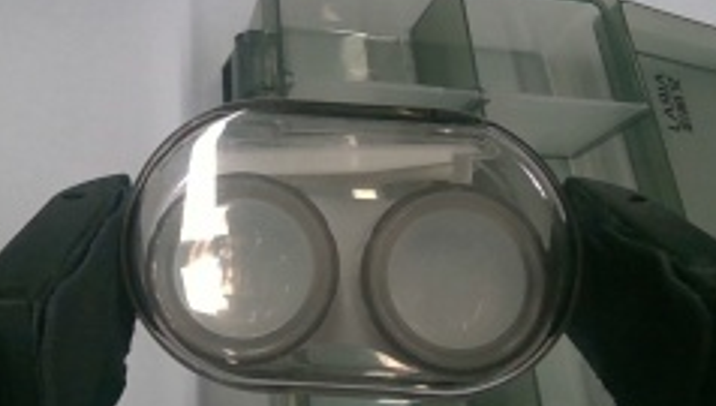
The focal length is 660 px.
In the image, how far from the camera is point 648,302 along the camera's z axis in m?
0.076

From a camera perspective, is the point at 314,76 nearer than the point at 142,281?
No

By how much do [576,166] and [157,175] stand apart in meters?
0.212

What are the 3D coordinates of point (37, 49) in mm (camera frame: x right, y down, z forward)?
(-105, -50, 202)

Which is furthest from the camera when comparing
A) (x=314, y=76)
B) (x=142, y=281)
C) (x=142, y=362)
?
(x=314, y=76)

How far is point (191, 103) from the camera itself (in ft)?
0.705

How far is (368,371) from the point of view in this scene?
0.258ft

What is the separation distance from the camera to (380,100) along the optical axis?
195 mm

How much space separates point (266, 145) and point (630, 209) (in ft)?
0.151

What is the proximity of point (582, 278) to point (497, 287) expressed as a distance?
13mm

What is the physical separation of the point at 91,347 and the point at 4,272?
1.4 centimetres

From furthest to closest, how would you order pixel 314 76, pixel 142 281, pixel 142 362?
pixel 314 76 > pixel 142 362 > pixel 142 281

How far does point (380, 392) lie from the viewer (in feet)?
0.256

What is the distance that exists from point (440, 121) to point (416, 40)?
0.171m

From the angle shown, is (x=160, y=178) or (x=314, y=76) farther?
(x=314, y=76)

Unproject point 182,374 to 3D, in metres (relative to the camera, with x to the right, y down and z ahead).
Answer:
(-0.051, 0.049, 0.186)

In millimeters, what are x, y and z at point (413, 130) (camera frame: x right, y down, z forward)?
(7, -9, 83)

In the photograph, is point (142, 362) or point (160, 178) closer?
point (160, 178)

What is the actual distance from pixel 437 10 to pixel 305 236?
171mm

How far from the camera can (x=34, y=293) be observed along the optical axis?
0.195 ft

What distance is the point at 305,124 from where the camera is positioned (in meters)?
0.082

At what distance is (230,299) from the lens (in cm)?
7.7

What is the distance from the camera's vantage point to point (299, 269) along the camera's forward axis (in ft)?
0.257
